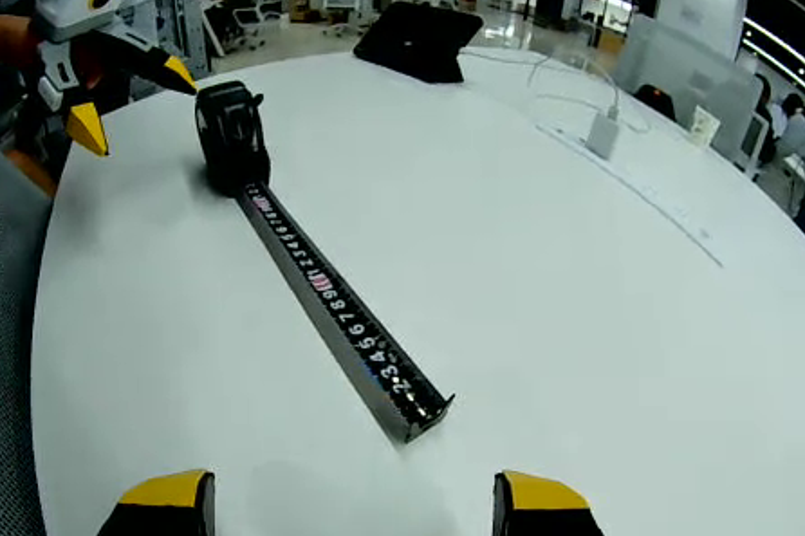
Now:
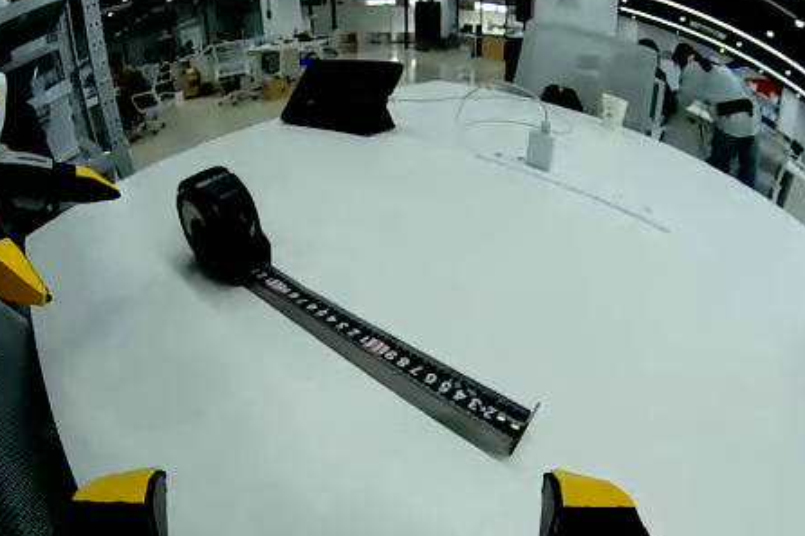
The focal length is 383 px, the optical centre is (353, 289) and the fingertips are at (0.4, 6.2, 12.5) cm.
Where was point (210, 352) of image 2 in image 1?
[179, 252]
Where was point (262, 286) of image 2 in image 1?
[249, 201]
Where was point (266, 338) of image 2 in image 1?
[233, 252]
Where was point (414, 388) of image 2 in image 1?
[336, 335]
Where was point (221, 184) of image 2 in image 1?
[230, 97]
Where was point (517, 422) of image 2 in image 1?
[426, 409]
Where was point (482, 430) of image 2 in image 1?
[385, 404]
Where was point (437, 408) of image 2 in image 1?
[352, 364]
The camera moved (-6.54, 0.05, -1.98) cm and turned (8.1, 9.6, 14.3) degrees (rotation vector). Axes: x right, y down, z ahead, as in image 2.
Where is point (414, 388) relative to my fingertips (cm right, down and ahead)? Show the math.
Match in image 1: (336, 335)
Lens distortion: small
With the camera's turn undone = (336, 335) rotated by (-8.1, -9.6, -14.3) degrees = (289, 403)
Shift in x = 289 - 414 = -125 px
Pixels from centre = 289 - 353 = -64 px
Depth = (focal length * move right - pixels from centre * move ahead) / shift = (383 * (-6.54) - (-64) * (-1.98)) / (-125) = (-2504.82 - 126.72) / (-125) = -2631.54 / (-125) = 21.1 cm
Right of the camera: about 3.4 cm
Down from the camera: about 5.6 cm
Offset = (right, down, depth) - fingertips = (3.4, 5.6, 21.1) - (0.4, 6.2, 12.5) = (3.0, -0.6, 8.6) cm
Between the fingers? no
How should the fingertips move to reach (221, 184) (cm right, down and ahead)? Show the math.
Match in image 1: (230, 97)
Lens distortion: too large to triangulate
Depth by eye: about 27.0 cm
Right of the camera: about -10.0 cm
Down from the camera: about -7.9 cm
Offset = (right, down, depth) - fingertips = (-10.0, -7.9, 27.0) - (0.4, 6.2, 12.5) = (-10.4, -14.1, 14.5) cm
Between the fingers? no
